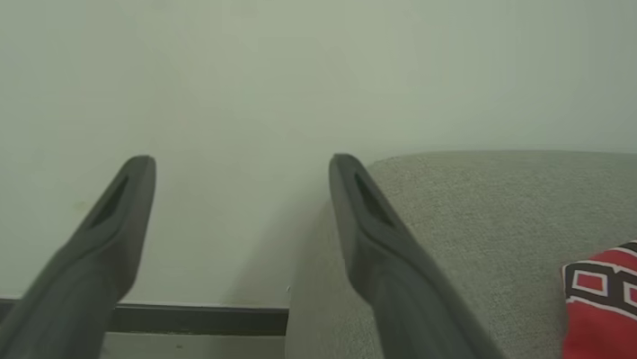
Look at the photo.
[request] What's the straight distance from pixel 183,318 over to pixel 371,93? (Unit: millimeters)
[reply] 373
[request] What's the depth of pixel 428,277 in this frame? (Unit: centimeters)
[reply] 7.8
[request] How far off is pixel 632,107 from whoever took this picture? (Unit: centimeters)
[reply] 44.9
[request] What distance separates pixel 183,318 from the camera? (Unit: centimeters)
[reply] 56.2
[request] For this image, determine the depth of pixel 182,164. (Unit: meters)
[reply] 0.441
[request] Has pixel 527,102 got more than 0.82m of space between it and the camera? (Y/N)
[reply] N.
